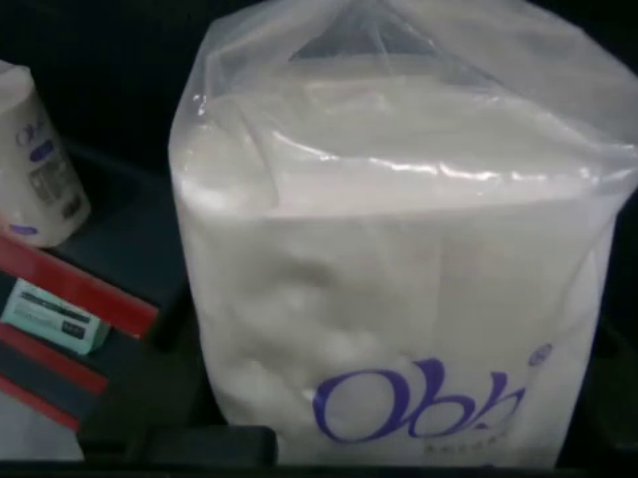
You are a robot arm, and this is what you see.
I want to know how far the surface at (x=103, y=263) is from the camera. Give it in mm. 418 mm.
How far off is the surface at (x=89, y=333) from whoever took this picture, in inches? 28.7 in.
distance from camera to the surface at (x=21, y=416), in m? 1.198 m.
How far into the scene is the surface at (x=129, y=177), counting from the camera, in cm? 48.3 cm.
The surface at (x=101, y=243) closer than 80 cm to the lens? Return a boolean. True
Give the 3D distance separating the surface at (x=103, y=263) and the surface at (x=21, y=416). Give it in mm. 1083 mm.
